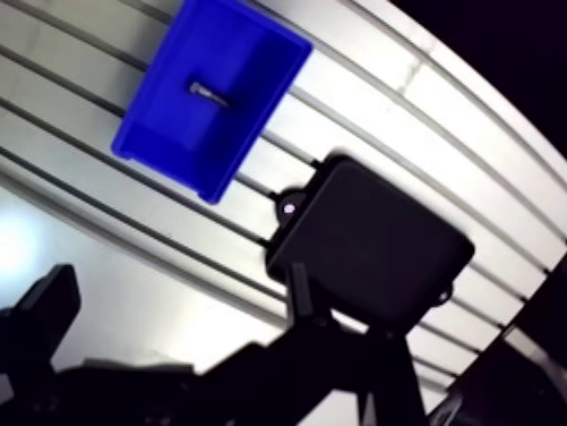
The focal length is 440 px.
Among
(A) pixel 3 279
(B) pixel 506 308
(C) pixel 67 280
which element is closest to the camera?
(C) pixel 67 280

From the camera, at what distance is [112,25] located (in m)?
0.354

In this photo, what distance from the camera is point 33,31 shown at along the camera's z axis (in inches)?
13.54

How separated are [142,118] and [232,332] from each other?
260 millimetres

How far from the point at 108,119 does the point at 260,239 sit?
0.201 meters

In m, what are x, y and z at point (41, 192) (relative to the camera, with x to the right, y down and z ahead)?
(-0.258, -0.024, 0.413)

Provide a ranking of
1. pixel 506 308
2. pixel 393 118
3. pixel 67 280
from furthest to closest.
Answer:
pixel 506 308
pixel 393 118
pixel 67 280

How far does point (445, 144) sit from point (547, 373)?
7.177ft

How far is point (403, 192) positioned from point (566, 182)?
23.0 centimetres

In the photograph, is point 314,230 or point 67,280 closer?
point 67,280

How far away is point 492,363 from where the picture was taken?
1.918m

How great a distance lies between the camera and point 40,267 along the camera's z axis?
0.434m

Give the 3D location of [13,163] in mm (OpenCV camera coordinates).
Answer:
(-288, -55, 397)

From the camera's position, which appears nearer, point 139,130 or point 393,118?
point 139,130

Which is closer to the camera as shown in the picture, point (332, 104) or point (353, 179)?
point (332, 104)

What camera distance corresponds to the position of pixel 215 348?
493 millimetres

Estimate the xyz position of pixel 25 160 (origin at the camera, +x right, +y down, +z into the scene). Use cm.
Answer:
(-26.9, -5.7, 39.5)

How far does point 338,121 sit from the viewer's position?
41.8cm

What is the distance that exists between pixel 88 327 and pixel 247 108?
319mm

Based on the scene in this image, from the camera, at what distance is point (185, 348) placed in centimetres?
49.1

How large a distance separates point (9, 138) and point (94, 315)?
22.5cm

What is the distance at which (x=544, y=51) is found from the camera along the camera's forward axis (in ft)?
4.206

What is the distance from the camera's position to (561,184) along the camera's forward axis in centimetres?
45.9
